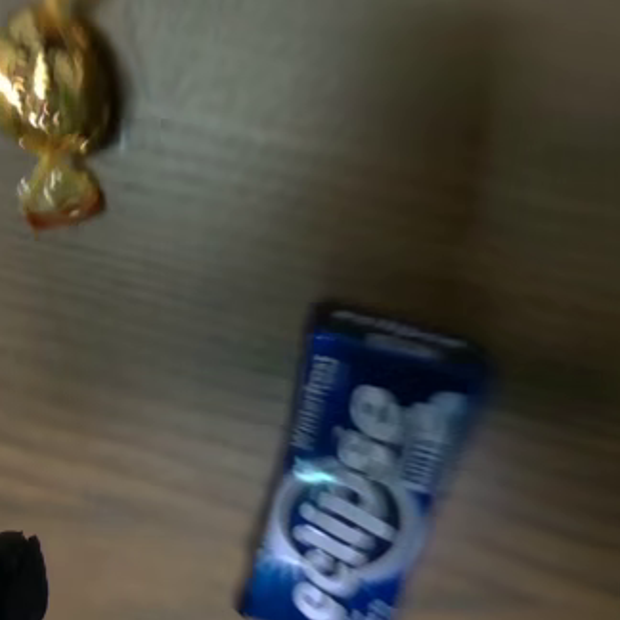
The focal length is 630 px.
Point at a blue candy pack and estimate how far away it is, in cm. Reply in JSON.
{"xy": [364, 473], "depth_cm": 14.3}
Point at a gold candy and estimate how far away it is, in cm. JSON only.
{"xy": [46, 92], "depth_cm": 11.7}
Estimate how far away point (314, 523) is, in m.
0.15
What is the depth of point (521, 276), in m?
0.14
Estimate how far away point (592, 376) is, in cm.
14.4
